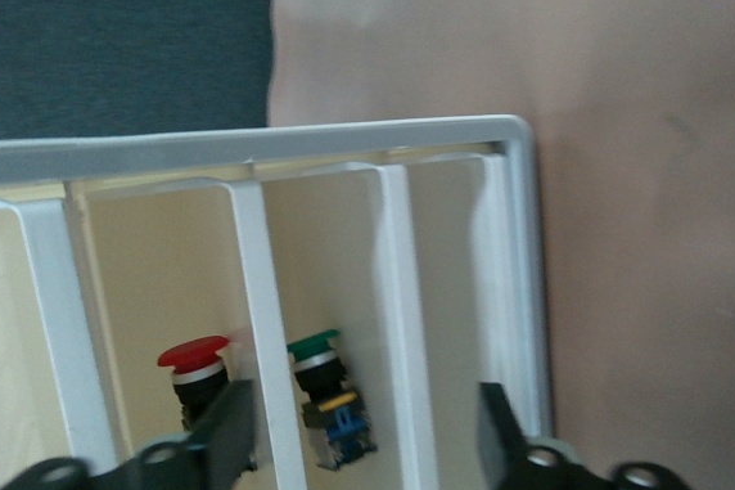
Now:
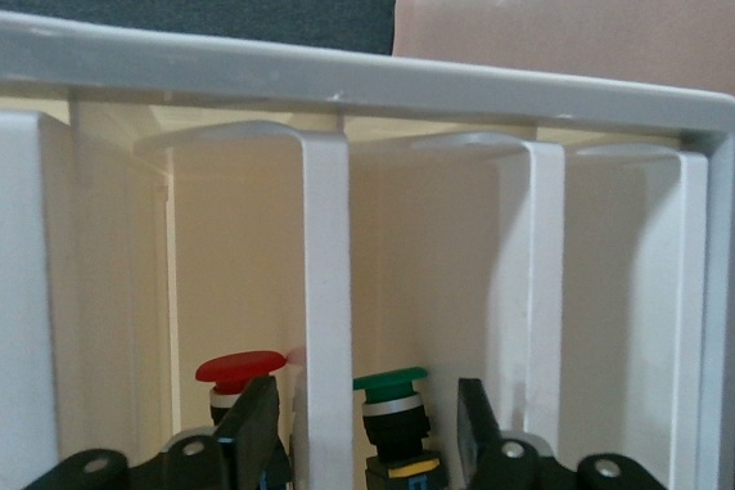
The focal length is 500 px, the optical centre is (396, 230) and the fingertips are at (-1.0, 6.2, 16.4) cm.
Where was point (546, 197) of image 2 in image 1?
[398, 201]
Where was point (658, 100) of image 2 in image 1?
[462, 127]
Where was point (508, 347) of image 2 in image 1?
[388, 314]
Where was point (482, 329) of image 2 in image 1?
[371, 297]
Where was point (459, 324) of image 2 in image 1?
[355, 294]
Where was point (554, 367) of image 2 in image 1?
[419, 329]
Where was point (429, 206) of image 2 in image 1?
[324, 208]
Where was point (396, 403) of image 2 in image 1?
[317, 357]
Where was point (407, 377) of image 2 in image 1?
[323, 337]
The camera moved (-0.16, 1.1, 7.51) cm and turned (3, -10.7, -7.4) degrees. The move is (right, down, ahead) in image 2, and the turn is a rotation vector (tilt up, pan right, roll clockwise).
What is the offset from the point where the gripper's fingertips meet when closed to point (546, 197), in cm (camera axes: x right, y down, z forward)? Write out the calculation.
In image 1: (398, 201)
Lens distortion: small
With the camera's turn undone = (398, 201) rotated by (-3, 10.7, 7.4) degrees = (494, 234)
Shift in x = 494 - 546 = -52 px
Pixels from centre = 494 - 396 = 98 px
Depth = (focal length · move right - pixels from centre · move ahead) / shift = (500 · (-0.16) - 98 · 7.51) / (-52) = (-80 - 735.98) / (-52) = -815.98 / (-52) = 15.7 cm
Right of the camera = (x - centre x) · depth / focal length = (546 - 396) · 15.7 / 500 = 4.7 cm
Down from the camera = (y - centre y) · depth / focal length = (197 - 230) · 15.7 / 500 = -1.0 cm
Offset = (right, down, depth) - fingertips = (4.7, -1.0, 15.7) - (-1.0, 6.2, 16.4) = (5.7, -7.2, -0.7) cm
Between the fingers? no
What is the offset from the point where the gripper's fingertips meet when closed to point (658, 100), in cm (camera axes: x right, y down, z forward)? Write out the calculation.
In image 1: (462, 127)
Lens distortion: small
With the camera's turn undone = (462, 127) rotated by (-3, 10.7, 7.4) degrees = (571, 166)
Shift in x = 571 - 658 = -87 px
Pixels from centre = 571 - 396 = 175 px
Depth = (focal length · move right - pixels from centre · move ahead) / shift = (500 · (-0.16) - 175 · 7.51) / (-87) = (-80 - 1314.25) / (-87) = -1394.25 / (-87) = 16.0 cm
Right of the camera = (x - centre x) · depth / focal length = (658 - 396) · 16.0 / 500 = 8.4 cm
Down from the camera = (y - centre y) · depth / focal length = (100 - 230) · 16.0 / 500 = -4.2 cm
Offset = (right, down, depth) - fingertips = (8.4, -4.2, 16.0) - (-1.0, 6.2, 16.4) = (9.4, -10.4, -0.4) cm
Between the fingers? no
